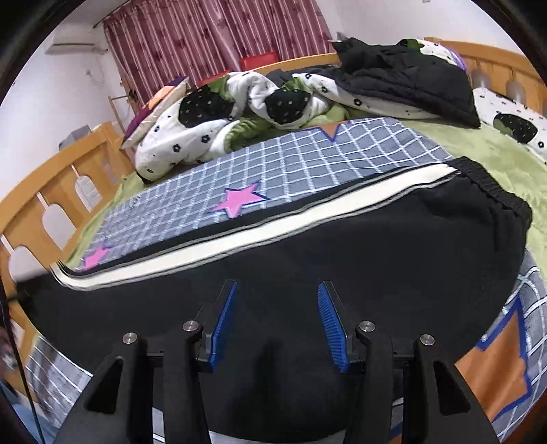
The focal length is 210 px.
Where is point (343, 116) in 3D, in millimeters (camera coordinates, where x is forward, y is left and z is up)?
(578, -212, 370)

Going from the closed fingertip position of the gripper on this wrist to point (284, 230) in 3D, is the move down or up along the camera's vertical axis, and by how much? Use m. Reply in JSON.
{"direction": "up", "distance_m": 0.039}

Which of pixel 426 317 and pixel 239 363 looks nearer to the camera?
pixel 426 317

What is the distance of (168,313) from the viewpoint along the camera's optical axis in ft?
0.72

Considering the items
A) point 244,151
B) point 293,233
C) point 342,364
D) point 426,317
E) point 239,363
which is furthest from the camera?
point 244,151

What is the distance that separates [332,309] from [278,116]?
59.0cm

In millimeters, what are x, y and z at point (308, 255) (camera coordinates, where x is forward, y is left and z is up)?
(223, -33, -25)

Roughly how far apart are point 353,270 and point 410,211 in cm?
10.3

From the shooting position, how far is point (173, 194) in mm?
517

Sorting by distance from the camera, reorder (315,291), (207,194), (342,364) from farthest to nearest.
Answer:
(207,194), (315,291), (342,364)

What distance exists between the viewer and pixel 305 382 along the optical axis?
137mm

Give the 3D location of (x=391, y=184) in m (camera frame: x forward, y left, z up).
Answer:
(0.238, -0.147, 0.062)

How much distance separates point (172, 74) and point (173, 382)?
8.493 feet

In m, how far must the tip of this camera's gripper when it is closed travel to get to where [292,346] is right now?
0.07

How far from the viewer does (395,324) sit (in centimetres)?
14.7

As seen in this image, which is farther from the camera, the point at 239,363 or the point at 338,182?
the point at 338,182

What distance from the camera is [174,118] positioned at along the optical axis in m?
0.53

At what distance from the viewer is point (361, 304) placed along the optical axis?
6.76 inches

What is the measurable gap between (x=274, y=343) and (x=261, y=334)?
0.049 ft

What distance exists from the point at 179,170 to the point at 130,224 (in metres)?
0.26

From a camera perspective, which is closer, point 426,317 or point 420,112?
point 426,317

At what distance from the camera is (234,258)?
0.26 m

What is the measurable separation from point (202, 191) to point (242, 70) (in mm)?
1965

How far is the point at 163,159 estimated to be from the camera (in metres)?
0.57

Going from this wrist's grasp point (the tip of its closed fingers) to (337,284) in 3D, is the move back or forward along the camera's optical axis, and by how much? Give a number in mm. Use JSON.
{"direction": "forward", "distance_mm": 59}

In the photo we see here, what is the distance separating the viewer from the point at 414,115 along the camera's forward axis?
0.48 meters

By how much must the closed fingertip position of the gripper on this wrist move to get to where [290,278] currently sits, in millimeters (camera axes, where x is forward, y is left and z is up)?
(84, -12, -10)
